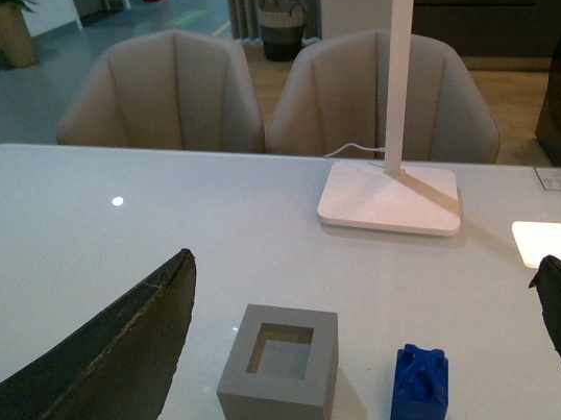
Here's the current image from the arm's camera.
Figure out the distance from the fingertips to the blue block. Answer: 11.6 in.
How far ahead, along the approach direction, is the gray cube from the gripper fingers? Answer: 5.8 in.
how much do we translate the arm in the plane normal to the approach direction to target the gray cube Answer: Left: 2.1 in, then down: 10.2 in.
